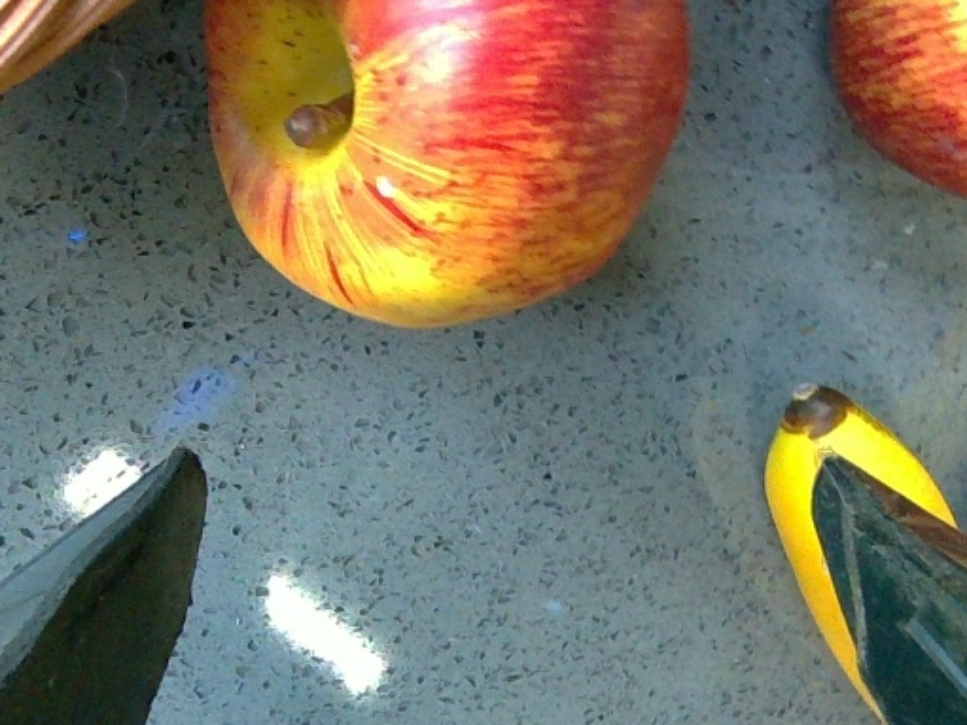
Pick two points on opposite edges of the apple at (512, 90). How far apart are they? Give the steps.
Physical size ~ 6.9 cm
Endpoints: (209, 90), (685, 90)
Size in pixels = 685 - 209 = 476 px
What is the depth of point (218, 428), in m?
0.165
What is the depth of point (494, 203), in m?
0.089
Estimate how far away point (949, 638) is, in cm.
7.7
